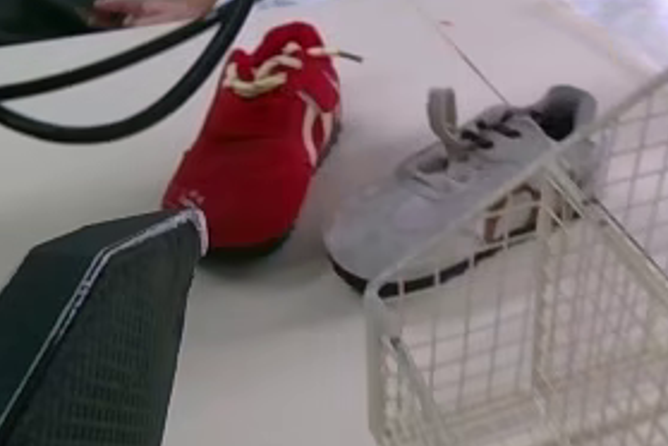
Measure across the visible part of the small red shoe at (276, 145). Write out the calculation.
Physical span ≈ 6.5 cm
Edge pixels: (207, 112), (320, 167)
Apparent span = sqrt((320 - 207)^2 + (167 - 112)^2) = 126 px
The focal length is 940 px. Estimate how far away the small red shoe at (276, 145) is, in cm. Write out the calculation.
Depth = focal length * physical span / apparent span = 940 * 6.5 / 126 = 48.5 cm
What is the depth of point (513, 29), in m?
0.672
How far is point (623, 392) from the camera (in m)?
0.391
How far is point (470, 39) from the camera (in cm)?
65.9
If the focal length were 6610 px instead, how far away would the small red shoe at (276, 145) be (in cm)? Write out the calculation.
Depth = focal length * physical span / apparent span = 6610 * 6.5 / 126 = 341.0 cm
